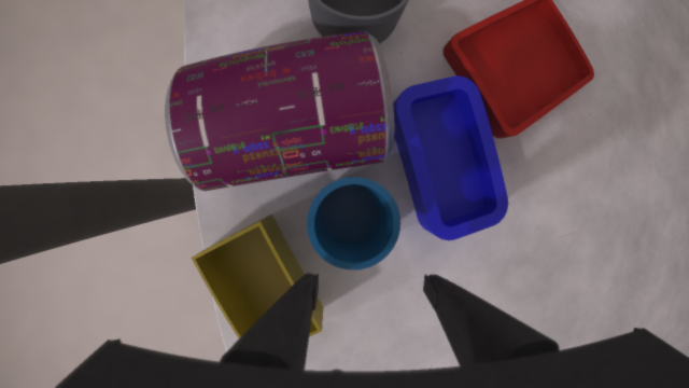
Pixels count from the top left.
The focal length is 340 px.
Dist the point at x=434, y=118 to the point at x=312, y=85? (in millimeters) 100
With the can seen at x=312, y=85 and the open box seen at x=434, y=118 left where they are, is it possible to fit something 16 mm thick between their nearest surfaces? No.
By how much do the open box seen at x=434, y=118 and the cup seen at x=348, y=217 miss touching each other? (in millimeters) 19
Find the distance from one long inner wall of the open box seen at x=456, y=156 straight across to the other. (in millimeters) 40
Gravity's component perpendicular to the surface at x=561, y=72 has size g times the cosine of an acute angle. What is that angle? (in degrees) 0
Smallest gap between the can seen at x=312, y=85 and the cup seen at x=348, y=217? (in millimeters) 5
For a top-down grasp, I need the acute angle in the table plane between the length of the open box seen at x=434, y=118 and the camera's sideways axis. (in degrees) 74
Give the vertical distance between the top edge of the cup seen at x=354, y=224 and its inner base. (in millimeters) 50
